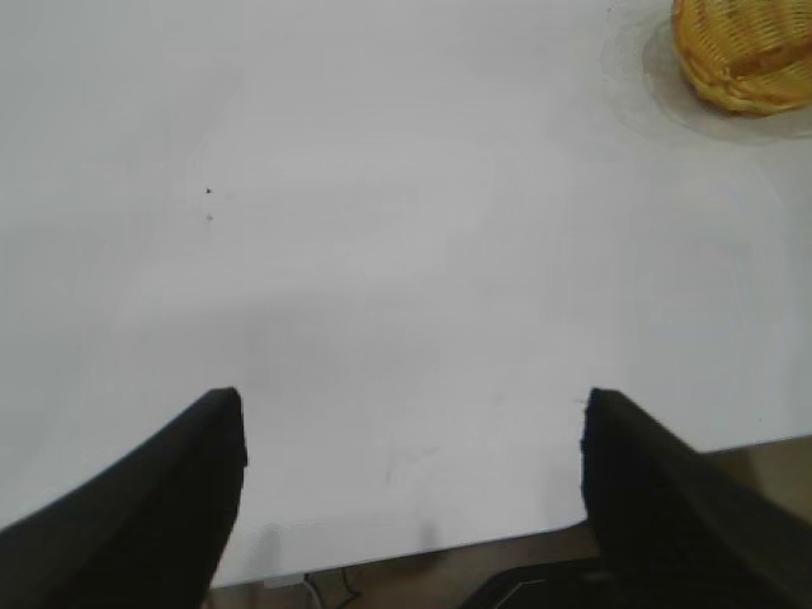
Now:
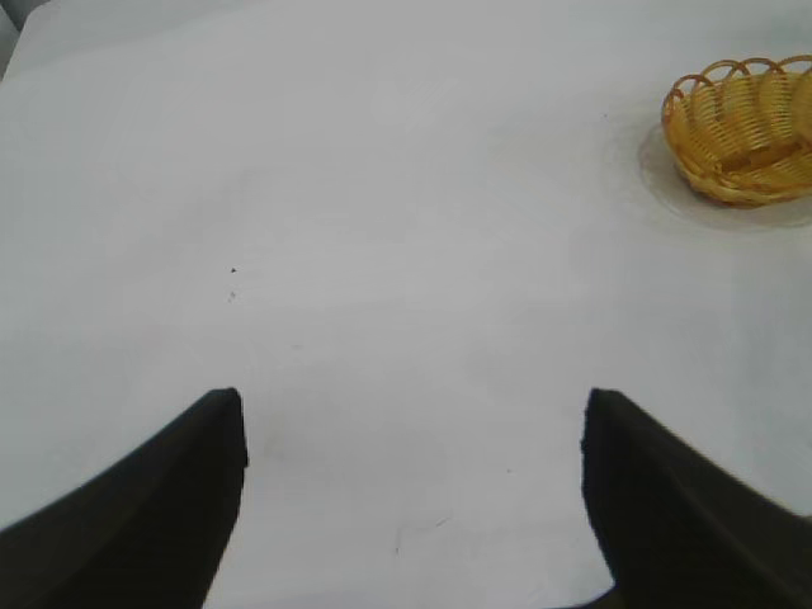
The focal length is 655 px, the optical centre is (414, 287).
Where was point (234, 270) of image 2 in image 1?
[209, 191]
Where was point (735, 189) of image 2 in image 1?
[744, 99]
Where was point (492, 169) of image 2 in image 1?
[486, 73]
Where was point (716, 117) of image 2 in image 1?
[728, 13]
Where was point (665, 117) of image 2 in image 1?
[674, 16]
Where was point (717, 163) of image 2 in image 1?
[726, 66]
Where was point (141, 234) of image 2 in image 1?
[108, 150]
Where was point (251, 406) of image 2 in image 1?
[240, 337]
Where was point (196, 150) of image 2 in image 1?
[160, 52]
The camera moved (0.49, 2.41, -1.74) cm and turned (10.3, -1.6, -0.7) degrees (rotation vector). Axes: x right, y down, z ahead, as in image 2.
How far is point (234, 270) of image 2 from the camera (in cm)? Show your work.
In image 1: (209, 191)
Lens distortion: small
With the camera's turn undone = (209, 191) rotated by (-10.3, 1.6, 0.7) degrees = (231, 307)
Shift in y = 307 - 270 = 37 px
Pixels from centre = 307 - 287 = 20 px
Depth = (focal length · move down - pixels from centre · move ahead) / shift = (655 · 2.41 - 20 · (-1.74)) / 37 = (1578.55 - (-34.8)) / 37 = 1613.35 / 37 = 43.6 cm
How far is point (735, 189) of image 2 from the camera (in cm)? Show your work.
In image 1: (744, 99)
Lens distortion: small
With the camera's turn undone = (744, 99) rotated by (-10.3, 1.6, 0.7) degrees = (757, 224)
Shift in y = 224 - 189 = 35 px
Pixels from centre = 224 - 287 = -63 px
Depth = (focal length · move down - pixels from centre · move ahead) / shift = (655 · 2.41 - (-63) · (-1.74)) / 35 = (1578.55 - 109.62) / 35 = 1468.93 / 35 = 42.0 cm
